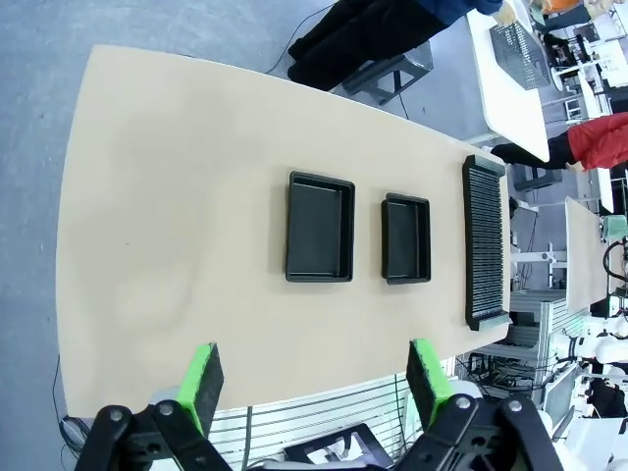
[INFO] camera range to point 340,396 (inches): 32.6
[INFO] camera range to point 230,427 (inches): 26.6
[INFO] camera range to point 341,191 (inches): 26.5
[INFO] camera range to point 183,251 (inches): 20.4
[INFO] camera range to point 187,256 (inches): 20.6
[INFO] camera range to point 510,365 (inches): 85.1
